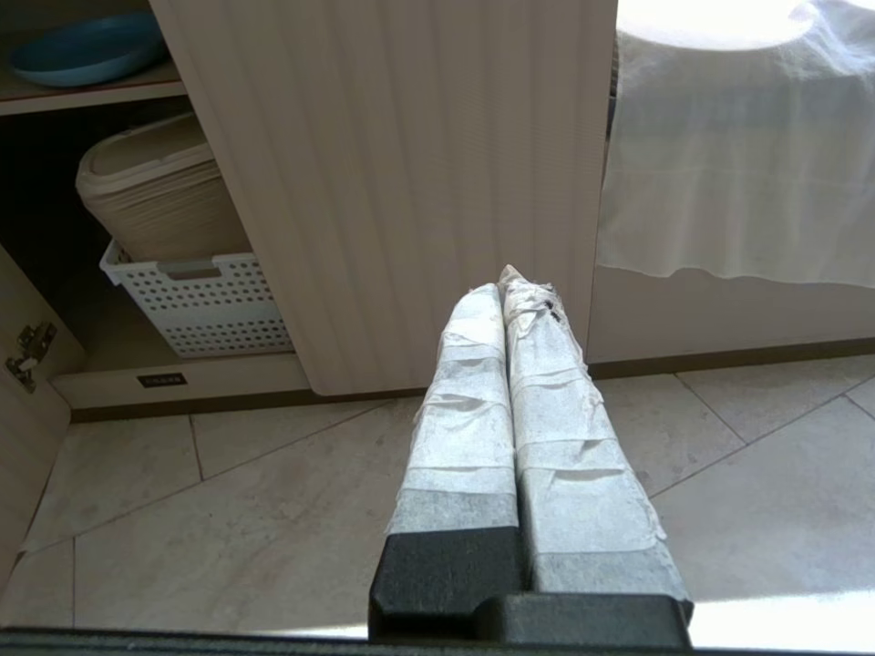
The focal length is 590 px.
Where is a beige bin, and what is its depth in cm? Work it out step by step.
Position in the image: (149, 185)
Opposite edges: (127, 131), (180, 259)
Span in pixels = √((180 - 127)² + (259 - 131)²) = 139 px
Real span ≈ 18.1 cm
Depth = focal length × real span / span in pixels = 590 × 18.1 / 139 = 76.8 cm
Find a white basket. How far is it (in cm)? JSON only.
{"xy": [202, 299], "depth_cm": 84.0}
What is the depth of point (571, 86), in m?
0.57
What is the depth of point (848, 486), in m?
0.75
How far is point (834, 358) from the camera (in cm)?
88.6
